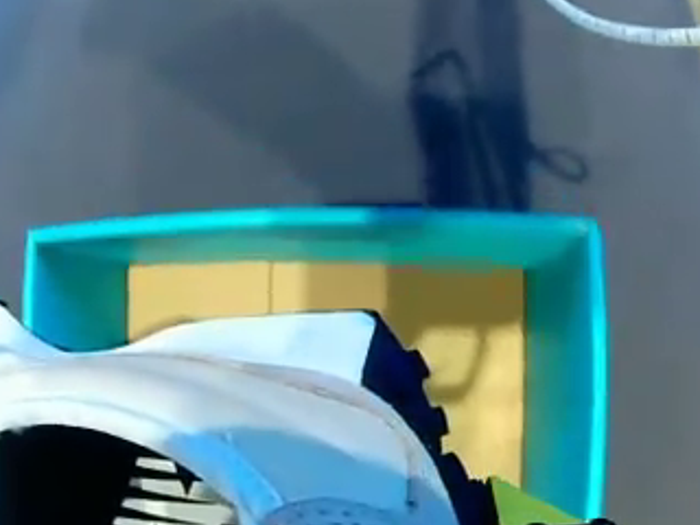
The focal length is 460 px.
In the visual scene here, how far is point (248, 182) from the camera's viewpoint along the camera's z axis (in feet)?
1.325

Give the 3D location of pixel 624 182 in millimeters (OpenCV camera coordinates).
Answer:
(249, -80, 370)

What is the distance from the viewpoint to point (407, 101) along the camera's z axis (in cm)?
39.9

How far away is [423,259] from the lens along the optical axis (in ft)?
1.154

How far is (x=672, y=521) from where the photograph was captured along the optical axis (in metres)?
0.324

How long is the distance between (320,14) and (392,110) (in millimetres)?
137

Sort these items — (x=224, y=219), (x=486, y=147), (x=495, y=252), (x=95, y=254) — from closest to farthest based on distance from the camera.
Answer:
(x=224, y=219) < (x=495, y=252) < (x=95, y=254) < (x=486, y=147)

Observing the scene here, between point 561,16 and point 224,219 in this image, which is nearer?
point 224,219

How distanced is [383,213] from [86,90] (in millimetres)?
418

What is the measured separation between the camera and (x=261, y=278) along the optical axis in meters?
0.388

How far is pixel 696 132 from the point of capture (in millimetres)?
369

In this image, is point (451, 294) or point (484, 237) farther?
point (451, 294)

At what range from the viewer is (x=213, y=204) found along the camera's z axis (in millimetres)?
405

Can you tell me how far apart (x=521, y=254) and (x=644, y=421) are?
0.702 feet

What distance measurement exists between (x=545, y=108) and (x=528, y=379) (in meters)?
0.248

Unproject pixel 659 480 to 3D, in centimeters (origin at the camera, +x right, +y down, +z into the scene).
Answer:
(28.7, 20.9, 33.3)

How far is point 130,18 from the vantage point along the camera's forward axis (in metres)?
0.450
